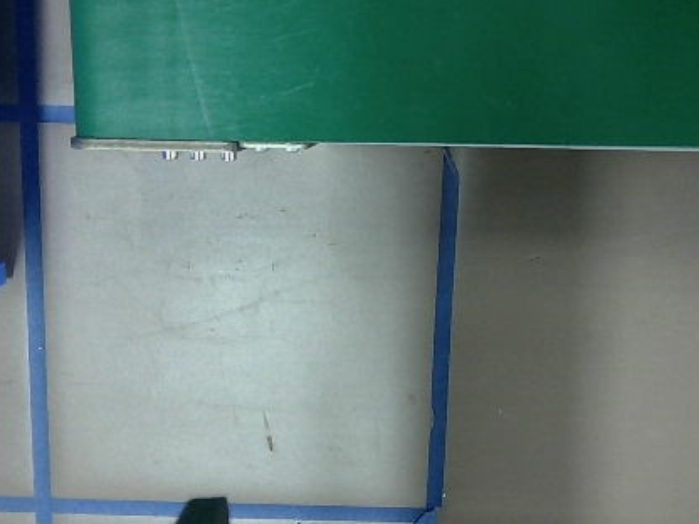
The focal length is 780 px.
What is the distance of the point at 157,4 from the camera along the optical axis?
0.364 m

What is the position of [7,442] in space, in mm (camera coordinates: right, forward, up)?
(-205, 493, -109)

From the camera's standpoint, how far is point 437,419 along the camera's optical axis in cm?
47.4

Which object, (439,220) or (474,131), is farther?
(439,220)

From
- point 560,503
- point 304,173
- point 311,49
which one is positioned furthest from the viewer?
point 560,503

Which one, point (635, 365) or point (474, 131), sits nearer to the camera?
point (474, 131)

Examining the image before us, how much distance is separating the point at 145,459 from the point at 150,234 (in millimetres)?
139

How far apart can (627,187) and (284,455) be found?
0.856 feet

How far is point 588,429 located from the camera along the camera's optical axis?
470 mm

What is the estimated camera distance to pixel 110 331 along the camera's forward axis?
0.475m

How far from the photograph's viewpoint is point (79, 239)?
0.464 metres

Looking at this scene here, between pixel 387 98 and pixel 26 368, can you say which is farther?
pixel 26 368

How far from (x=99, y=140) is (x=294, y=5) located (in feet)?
0.368

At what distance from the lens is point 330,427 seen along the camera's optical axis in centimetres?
48.0

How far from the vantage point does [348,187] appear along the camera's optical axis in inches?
17.66

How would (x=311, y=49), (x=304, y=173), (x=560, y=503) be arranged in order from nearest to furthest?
(x=311, y=49) < (x=304, y=173) < (x=560, y=503)

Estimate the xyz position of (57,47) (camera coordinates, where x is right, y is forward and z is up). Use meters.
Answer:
(-0.161, 0.442, 0.119)

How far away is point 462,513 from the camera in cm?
48.6

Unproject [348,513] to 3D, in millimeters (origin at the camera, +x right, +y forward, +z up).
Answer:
(0, 490, -155)

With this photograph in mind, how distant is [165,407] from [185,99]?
0.657 feet

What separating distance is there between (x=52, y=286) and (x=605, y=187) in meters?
0.327

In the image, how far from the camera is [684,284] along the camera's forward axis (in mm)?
448

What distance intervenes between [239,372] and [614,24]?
28.6 centimetres
